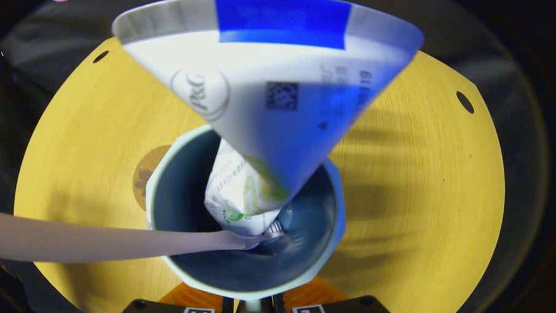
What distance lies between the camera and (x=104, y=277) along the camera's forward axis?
0.139m

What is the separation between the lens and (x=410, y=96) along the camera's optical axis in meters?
0.247

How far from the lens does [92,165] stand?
0.195 m

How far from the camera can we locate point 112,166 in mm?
196

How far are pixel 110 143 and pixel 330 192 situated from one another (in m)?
0.294

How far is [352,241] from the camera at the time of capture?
0.584ft

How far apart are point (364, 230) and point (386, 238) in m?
0.032

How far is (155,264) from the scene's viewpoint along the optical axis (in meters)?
0.159

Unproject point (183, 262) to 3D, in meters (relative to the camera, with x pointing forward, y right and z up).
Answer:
(0.071, -0.043, -0.055)

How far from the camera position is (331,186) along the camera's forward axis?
83mm

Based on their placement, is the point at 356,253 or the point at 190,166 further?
the point at 356,253

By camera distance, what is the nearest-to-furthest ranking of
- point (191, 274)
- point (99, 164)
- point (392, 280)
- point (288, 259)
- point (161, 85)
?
1. point (191, 274)
2. point (288, 259)
3. point (392, 280)
4. point (99, 164)
5. point (161, 85)

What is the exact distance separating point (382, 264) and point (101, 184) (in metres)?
0.380

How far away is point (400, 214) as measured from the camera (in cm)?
18.8

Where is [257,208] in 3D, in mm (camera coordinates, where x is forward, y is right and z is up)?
(83, -9, -26)

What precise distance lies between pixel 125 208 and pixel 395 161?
0.336 m

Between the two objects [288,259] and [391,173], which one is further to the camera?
[391,173]

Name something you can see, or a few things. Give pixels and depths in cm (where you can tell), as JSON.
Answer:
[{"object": "cup", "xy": [176, 192], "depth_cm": 9.2}, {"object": "toothpaste tube", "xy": [275, 82]}, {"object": "white toothbrush", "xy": [72, 241]}, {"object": "coaster", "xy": [142, 177], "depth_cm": 19.1}]
